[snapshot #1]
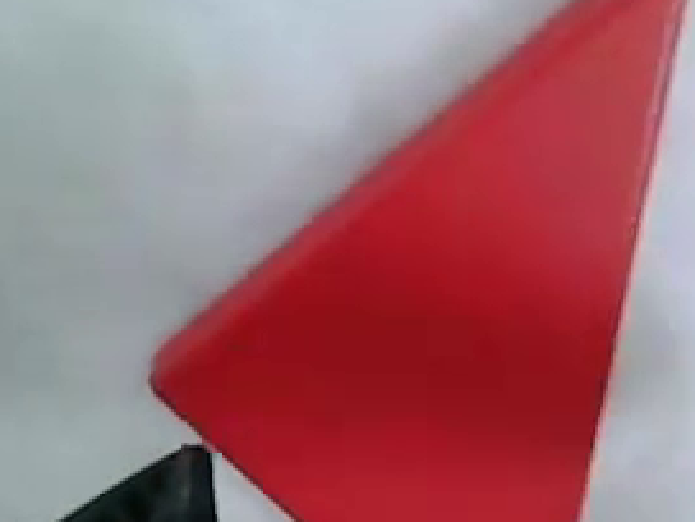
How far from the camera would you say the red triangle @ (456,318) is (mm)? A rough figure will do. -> 118 millimeters or so.
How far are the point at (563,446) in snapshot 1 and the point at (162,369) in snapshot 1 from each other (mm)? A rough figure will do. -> It's about 45 millimeters.
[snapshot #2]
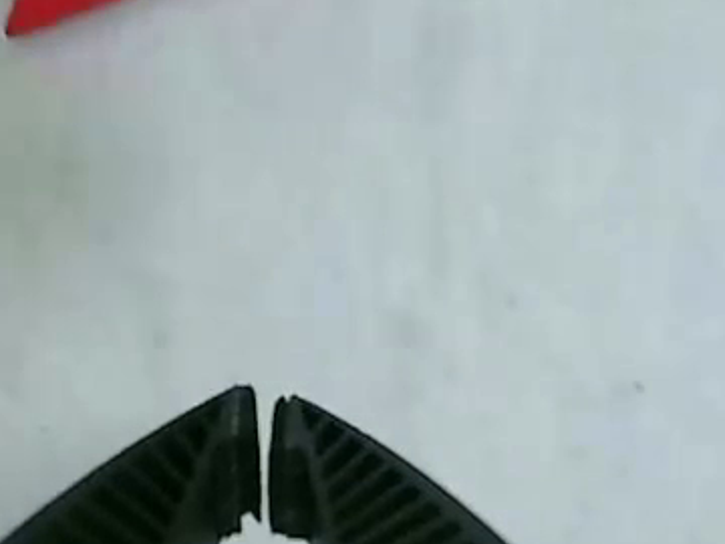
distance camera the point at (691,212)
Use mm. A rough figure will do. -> I'd estimate 178 millimeters.
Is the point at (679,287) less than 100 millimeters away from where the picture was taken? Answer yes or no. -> no
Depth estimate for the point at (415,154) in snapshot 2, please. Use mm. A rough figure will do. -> The camera is 169 millimeters from the point at (415,154) in snapshot 2.
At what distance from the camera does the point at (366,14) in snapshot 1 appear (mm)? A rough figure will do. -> I'd say 114 millimeters.
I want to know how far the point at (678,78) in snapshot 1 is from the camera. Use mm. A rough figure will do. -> About 117 millimeters.
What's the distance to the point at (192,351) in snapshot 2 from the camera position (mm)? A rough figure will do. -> Approximately 176 millimeters.
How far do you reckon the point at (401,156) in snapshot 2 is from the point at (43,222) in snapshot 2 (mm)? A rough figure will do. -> Just about 68 millimeters.
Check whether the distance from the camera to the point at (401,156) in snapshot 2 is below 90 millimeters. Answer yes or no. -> no
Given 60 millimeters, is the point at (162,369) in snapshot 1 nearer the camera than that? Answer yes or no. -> no
